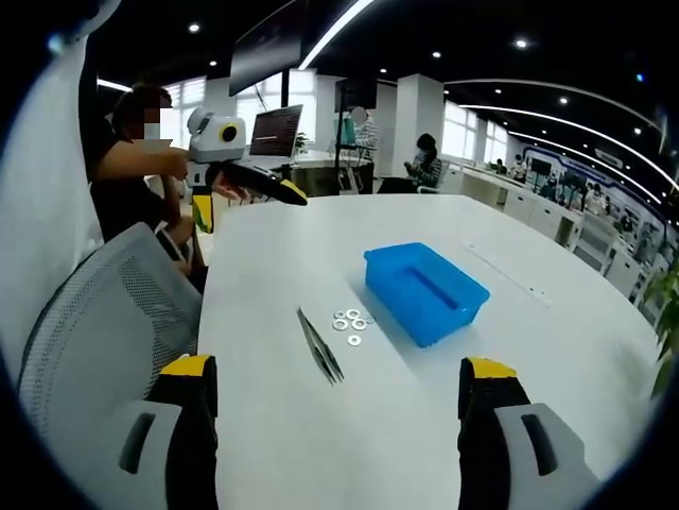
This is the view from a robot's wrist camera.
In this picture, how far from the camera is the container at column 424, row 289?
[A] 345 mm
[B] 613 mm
[A] 345 mm
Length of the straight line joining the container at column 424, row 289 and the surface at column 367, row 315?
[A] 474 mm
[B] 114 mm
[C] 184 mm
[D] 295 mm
[B] 114 mm
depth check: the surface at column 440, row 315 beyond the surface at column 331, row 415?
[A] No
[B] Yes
[B] Yes
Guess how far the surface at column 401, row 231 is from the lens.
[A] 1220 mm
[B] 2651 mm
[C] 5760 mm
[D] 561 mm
[D] 561 mm
